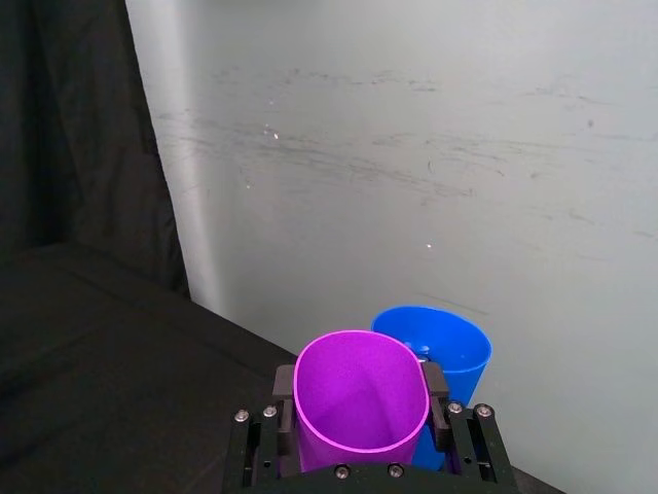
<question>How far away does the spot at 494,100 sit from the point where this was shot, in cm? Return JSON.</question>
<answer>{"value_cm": 51.9}</answer>
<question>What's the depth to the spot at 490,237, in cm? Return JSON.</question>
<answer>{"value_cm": 58.2}</answer>
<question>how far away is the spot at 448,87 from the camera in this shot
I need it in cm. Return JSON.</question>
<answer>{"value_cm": 54.5}</answer>
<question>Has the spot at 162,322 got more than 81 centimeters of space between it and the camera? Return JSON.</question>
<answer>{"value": false}</answer>
